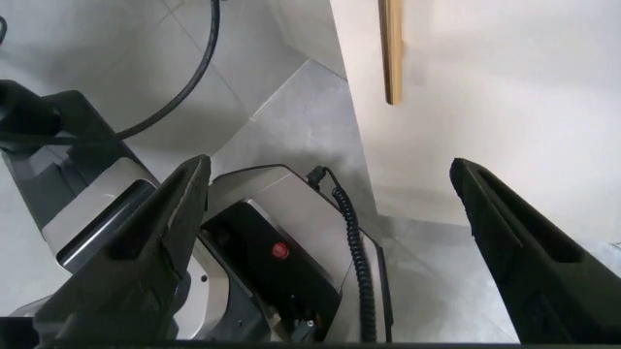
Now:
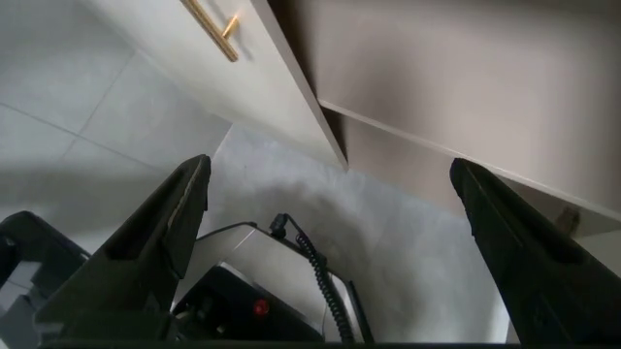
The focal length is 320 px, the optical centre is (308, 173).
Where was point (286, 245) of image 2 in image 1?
[321, 196]
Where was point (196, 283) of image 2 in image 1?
[217, 214]
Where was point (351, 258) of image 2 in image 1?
[378, 237]
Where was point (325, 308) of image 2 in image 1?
[348, 270]
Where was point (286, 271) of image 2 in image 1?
[315, 222]
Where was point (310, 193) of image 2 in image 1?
[347, 166]
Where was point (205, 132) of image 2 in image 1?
[257, 78]
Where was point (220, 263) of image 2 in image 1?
[247, 199]
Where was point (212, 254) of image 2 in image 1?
[240, 189]
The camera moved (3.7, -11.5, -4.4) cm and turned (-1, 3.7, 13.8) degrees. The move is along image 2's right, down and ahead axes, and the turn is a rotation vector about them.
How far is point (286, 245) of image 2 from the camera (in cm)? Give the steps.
Same point in image 1: (321, 196)
Lens distortion: small
Without the rotation = (321, 196) rotated by (1, -3.7, -13.8) degrees = (305, 189)
Shift in y = 189 − 245 = -56 px
Pixels from centre = 189 − 173 = 16 px
Depth = (focal length × move down − pixels from centre × move ahead) / shift = (320 × (-11.5) − 16 × (-4.4)) / (-56) = (-3680 − (-70.4)) / (-56) = -3609.6 / (-56) = 64.5 cm
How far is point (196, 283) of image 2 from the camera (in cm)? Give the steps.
Same point in image 1: (217, 214)
Lens distortion: small
Without the rotation = (217, 214) rotated by (1, -3.7, -13.8) degrees = (207, 232)
Shift in y = 232 − 283 = -51 px
Pixels from centre = 232 − 173 = 59 px
Depth = (focal length × move down − pixels from centre × move ahead) / shift = (320 × (-11.5) − 59 × (-4.4)) / (-51) = (-3680 − (-259.6)) / (-51) = -3420.4 / (-51) = 67.1 cm
